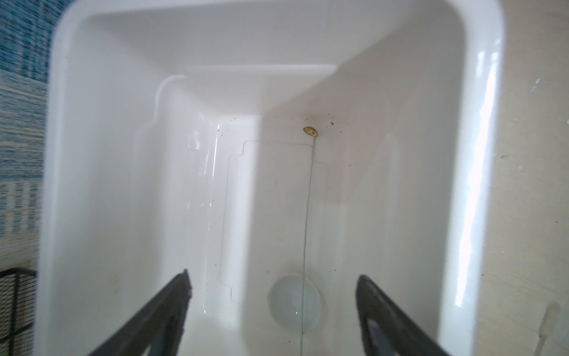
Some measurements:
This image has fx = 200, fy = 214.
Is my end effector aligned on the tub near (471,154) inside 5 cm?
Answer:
no
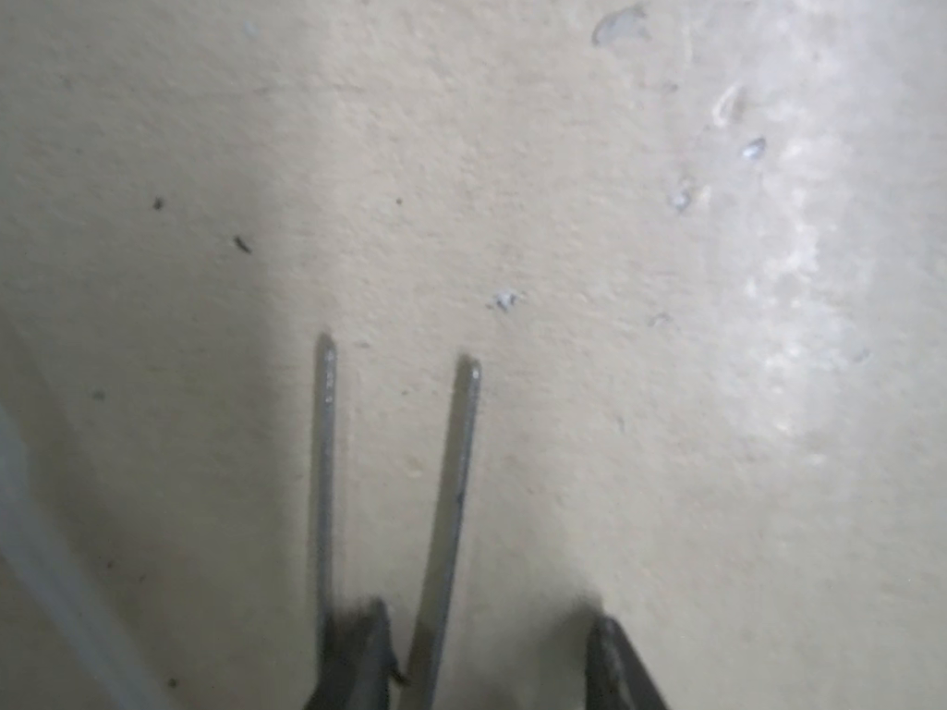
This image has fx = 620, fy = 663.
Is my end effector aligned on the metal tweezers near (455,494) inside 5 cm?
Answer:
yes
